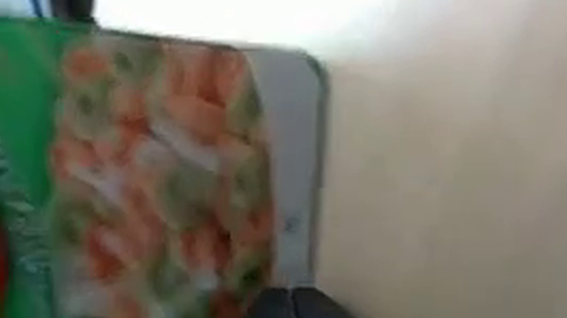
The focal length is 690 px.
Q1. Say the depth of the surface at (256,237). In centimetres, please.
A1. 10.9 centimetres

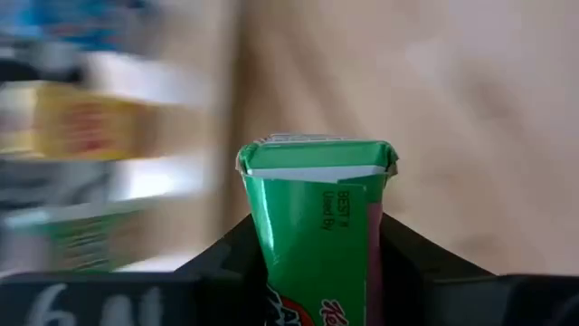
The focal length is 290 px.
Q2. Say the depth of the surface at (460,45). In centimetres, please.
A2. 23.1 centimetres

